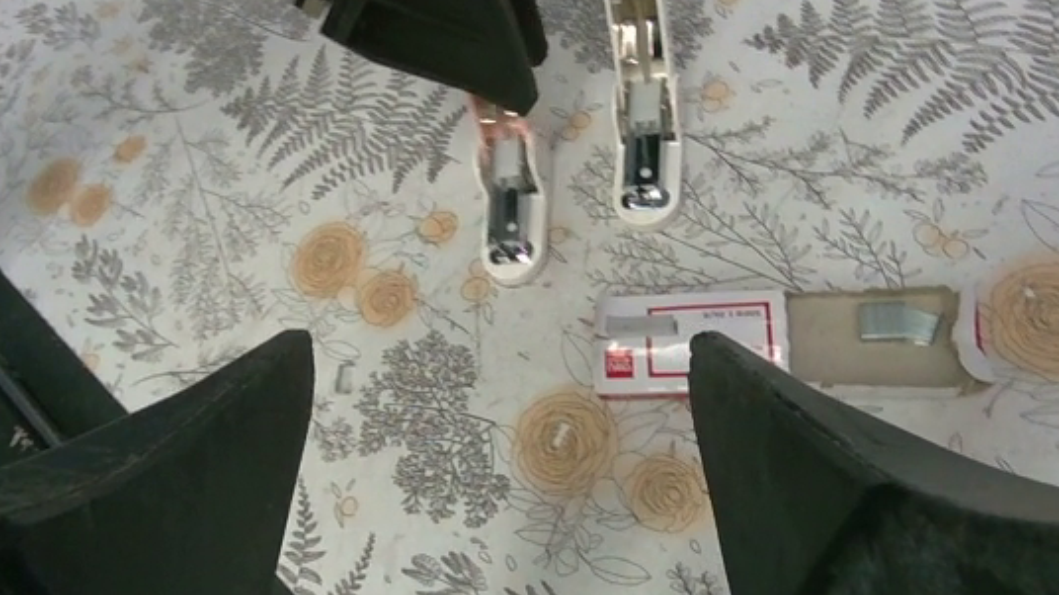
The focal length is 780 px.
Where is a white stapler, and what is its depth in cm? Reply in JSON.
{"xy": [639, 91], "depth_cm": 32.3}
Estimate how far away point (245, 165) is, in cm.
41.4
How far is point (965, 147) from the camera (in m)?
0.288
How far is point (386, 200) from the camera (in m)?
0.370
